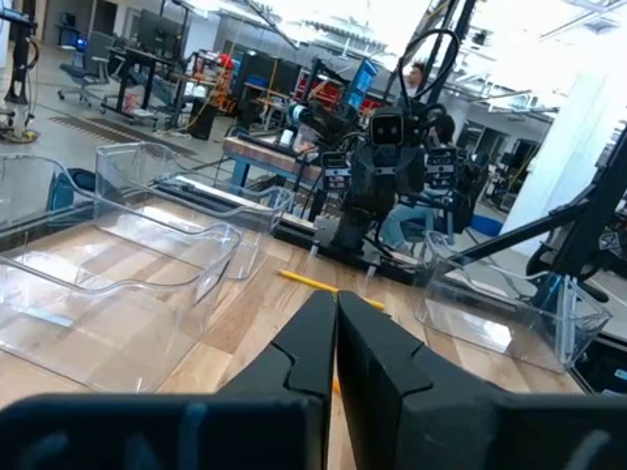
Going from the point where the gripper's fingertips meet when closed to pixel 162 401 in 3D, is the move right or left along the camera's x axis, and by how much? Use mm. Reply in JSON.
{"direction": "left", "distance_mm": 20}

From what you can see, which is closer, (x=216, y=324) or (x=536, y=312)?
(x=216, y=324)

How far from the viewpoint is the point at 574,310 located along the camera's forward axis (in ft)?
2.245

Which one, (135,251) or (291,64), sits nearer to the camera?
(135,251)

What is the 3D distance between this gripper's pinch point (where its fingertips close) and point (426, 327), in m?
0.531

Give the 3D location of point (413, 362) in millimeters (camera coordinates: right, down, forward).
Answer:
(16, 21, 69)

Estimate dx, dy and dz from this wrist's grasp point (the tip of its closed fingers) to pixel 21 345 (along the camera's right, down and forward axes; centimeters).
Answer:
(-24.0, 6.8, 21.8)

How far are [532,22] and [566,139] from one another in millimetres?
1307

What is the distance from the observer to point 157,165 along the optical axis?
0.760 metres

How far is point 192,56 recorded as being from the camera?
451.0 centimetres

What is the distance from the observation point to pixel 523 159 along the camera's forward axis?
435.9cm

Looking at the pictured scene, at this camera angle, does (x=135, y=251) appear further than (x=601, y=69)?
No

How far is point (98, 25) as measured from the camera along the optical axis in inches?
178.21

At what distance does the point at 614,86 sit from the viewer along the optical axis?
3.743 m

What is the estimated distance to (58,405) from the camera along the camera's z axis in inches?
1.38

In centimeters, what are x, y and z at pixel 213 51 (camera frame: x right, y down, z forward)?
(-108.7, -199.3, 456.8)

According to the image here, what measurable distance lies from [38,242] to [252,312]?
263 mm

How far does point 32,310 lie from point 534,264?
30.11 inches

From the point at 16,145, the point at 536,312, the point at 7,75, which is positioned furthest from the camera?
the point at 7,75

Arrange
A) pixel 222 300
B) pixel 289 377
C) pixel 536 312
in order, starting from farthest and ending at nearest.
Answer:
pixel 536 312
pixel 222 300
pixel 289 377

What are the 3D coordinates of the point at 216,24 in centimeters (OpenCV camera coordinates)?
(-104.7, -226.6, 451.5)

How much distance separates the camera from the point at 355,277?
0.701 metres

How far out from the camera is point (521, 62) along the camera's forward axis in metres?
4.346

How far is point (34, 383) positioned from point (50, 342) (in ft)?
0.157

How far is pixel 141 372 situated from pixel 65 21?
555.6cm

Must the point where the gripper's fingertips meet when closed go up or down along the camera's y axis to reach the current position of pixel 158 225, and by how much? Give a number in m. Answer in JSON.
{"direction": "up", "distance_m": 0.035}

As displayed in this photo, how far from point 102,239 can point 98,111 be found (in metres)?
4.794
